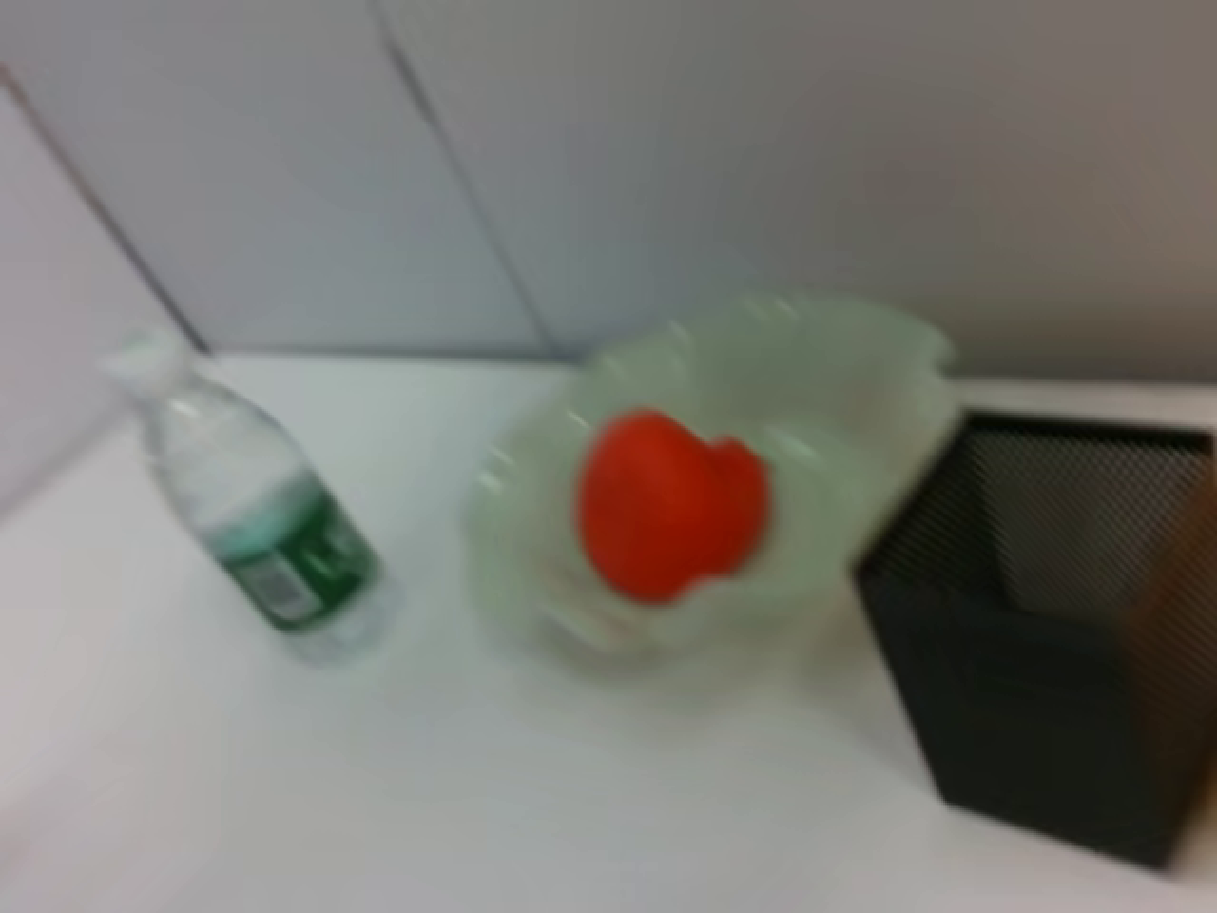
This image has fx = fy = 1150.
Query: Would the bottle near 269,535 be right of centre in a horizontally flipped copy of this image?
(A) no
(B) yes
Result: (B) yes
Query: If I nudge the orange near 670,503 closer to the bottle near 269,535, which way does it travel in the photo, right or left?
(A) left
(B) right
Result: (A) left
